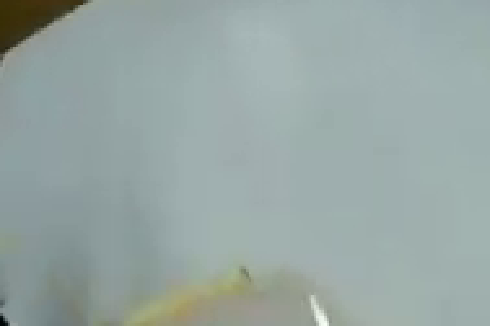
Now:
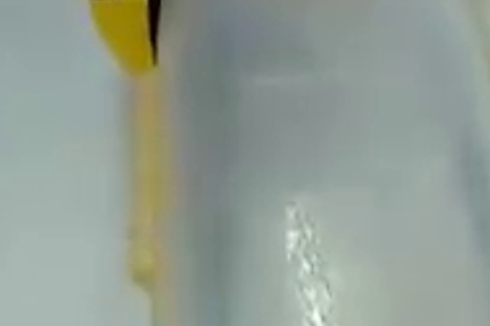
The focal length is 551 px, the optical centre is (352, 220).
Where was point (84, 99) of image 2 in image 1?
[71, 199]
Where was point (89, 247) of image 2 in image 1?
[81, 274]
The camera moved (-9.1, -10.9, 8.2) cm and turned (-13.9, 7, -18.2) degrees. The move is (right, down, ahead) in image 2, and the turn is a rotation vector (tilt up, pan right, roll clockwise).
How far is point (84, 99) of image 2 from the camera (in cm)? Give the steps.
Same point in image 1: (71, 199)
Lens distortion: too large to triangulate
Depth by eye ≈ 23.2 cm
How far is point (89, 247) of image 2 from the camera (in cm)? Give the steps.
Same point in image 1: (81, 274)
Lens distortion: too large to triangulate
Depth by eye ≈ 20.1 cm
